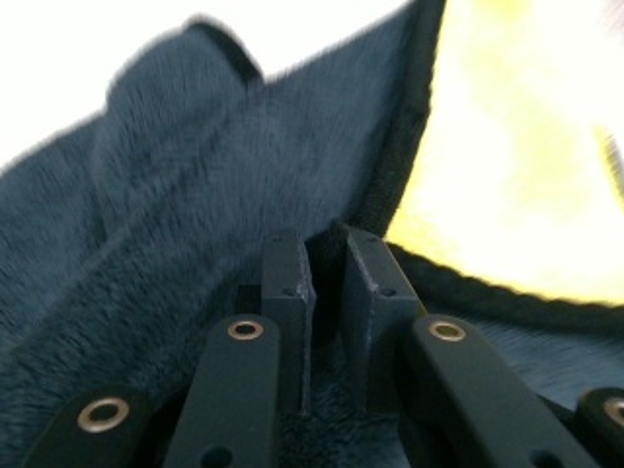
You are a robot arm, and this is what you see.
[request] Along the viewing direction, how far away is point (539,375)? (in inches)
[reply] 4.7 inches
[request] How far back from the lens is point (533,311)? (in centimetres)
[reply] 13.2 centimetres
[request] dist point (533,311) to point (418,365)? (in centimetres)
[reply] 8.2 centimetres
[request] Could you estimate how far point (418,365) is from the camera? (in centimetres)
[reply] 6.8 centimetres
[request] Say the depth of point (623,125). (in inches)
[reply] 7.6 inches
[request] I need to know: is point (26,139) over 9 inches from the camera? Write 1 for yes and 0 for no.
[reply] 0
